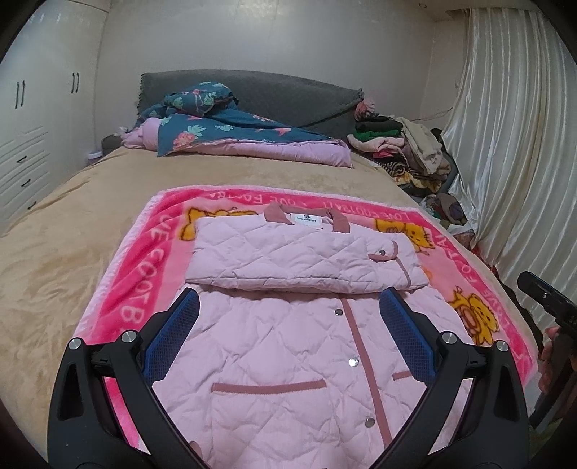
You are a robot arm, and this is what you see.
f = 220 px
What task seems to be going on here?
Folding a jacket on a bed
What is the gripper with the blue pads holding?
Nothing, its jaws are open
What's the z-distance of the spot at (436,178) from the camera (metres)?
1.62
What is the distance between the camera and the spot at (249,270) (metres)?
0.35
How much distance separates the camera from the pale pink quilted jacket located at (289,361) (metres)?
0.26
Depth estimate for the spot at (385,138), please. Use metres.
1.57
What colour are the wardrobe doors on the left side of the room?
The wardrobe doors are white.
